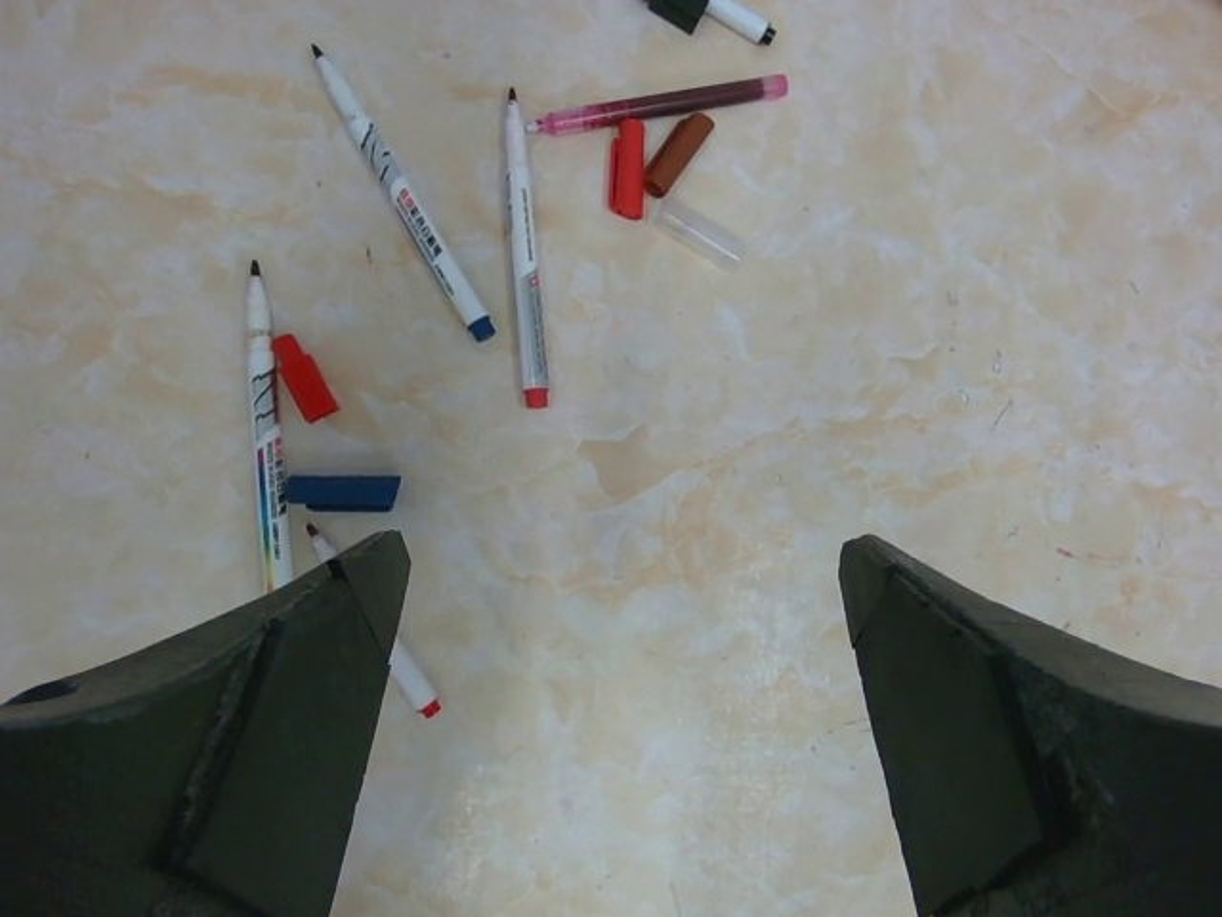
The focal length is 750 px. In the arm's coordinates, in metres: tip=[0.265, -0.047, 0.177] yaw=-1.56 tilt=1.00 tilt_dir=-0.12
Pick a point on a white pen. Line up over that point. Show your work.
White pen: pixel (527, 297)
Going straight down, the gripper lands at: (556, 550)
Gap right in the picture ≈ -0.014 m
Gap up in the picture ≈ 0.101 m
Picture right, in the arm's axes = (cos(yaw), sin(yaw)) = (cos(-1.56), sin(-1.56)) = (0.011, -1.000)
Picture up, in the arm's axes = (-sin(yaw), cos(yaw)) = (1.000, 0.011)
Move = gap right · picture right + gap up · picture up = -0.014 · (0.011, -1.000) + 0.101 · (1.000, 0.011) = (0.101, 0.015) m
New position = tip + move = (0.265, -0.047) + (0.101, 0.015) = (0.366, -0.032) m
Distance to move = √(0.101² + 0.015²) = 0.102 m
Lined up to begin with (within 0.02 m)? 0.102 ≥ 0.02, so no
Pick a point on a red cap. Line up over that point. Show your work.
Red cap: pixel (298, 371)
Going straight down, the gripper lands at: (556, 550)
Gap right in the picture ≈ -0.100 m
Gap up in the picture ≈ 0.067 m
Picture right, in the arm's axes = (cos(yaw), sin(yaw)) = (cos(-1.56), sin(-1.56)) = (0.011, -1.000)
Picture up, in the arm's axes = (-sin(yaw), cos(yaw)) = (1.000, 0.011)
Move = gap right · picture right + gap up · picture up = -0.100 · (0.011, -1.000) + 0.067 · (1.000, 0.011) = (0.066, 0.101) m
New position = tip + move = (0.265, -0.047) + (0.066, 0.101) = (0.331, 0.054) m
Distance to move = √(0.066² + 0.101²) = 0.121 m
Lined up to begin with (within 0.02 m)? 0.121 ≥ 0.02, so no
